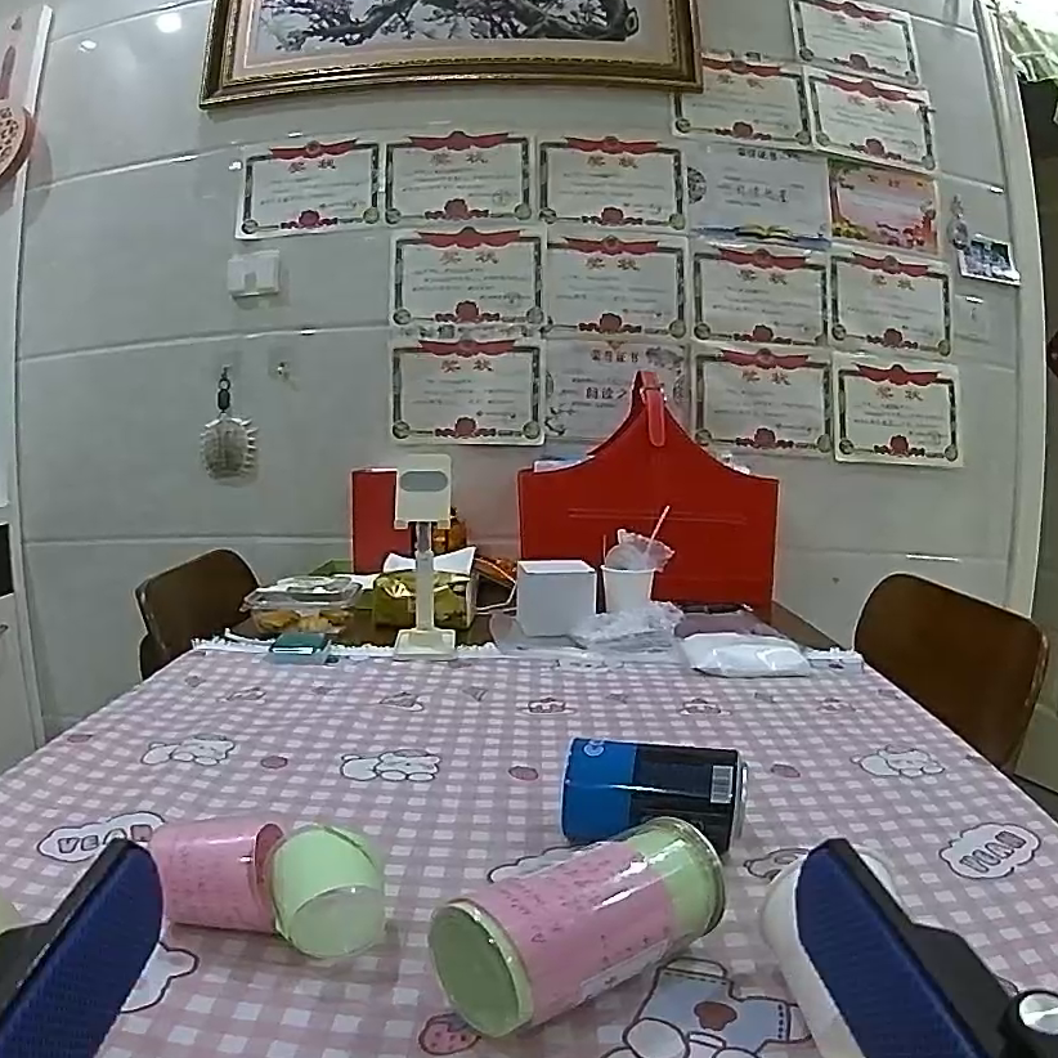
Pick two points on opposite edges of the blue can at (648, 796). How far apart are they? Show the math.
Real span ≈ 11.2 cm
Opposite edges: (562, 790), (743, 804)
Span in the image = √((743 - 562)² + (804 - 790)²) = 182 px
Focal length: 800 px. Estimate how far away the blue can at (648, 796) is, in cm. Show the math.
Depth = focal length × real span / span in the image = 800 × 11.2 / 182 = 49.2 cm
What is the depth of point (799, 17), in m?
1.156
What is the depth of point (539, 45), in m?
1.214
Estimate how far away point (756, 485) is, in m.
1.192
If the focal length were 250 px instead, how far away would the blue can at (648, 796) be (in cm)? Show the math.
Depth = focal length × real span / span in the image = 250 × 11.2 / 182 = 15.4 cm
